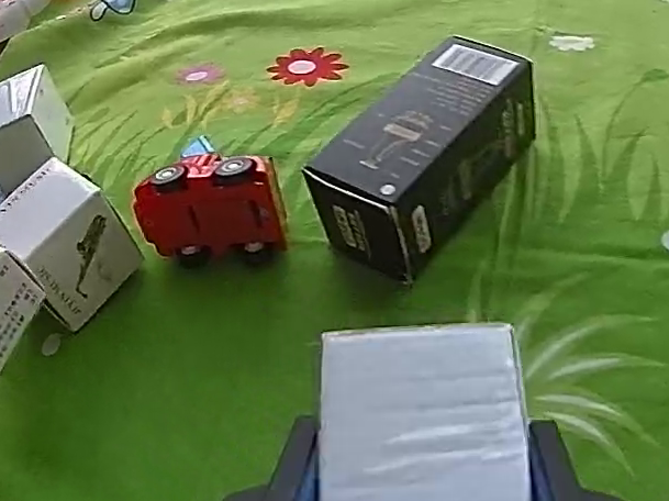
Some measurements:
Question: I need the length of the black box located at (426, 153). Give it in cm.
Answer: I make the black box located at (426, 153) about 9 centimetres.

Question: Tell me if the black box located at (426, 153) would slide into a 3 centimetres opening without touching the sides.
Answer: No.

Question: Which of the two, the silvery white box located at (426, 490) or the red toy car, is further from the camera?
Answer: The more distant is the red toy car.

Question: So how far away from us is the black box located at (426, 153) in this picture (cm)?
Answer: It's 21 centimetres away.

